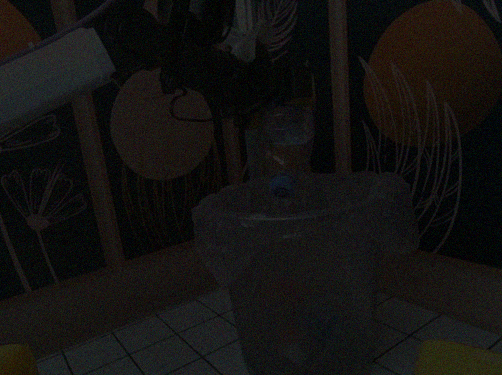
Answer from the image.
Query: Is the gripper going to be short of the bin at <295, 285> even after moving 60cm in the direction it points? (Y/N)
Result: N.
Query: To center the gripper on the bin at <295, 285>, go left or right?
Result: Right!
